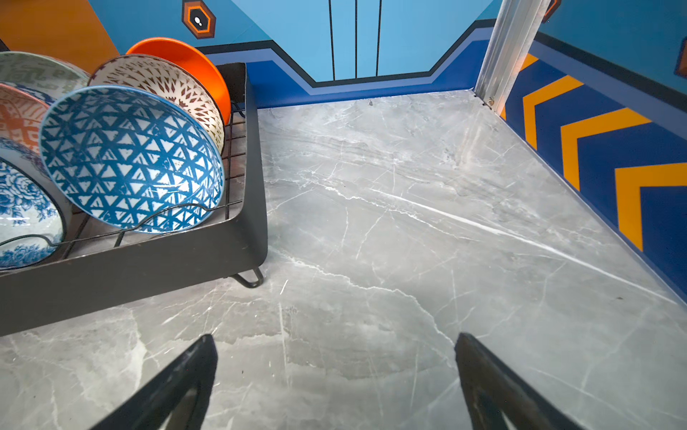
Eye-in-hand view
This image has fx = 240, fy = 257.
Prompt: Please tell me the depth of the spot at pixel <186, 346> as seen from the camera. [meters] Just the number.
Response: 0.169

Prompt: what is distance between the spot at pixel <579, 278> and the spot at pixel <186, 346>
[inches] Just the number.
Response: 11.5

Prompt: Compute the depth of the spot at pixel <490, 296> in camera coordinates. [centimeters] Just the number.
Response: 17.8

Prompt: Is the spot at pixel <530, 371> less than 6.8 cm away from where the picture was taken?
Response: No.

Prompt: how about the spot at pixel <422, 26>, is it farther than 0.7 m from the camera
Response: No.

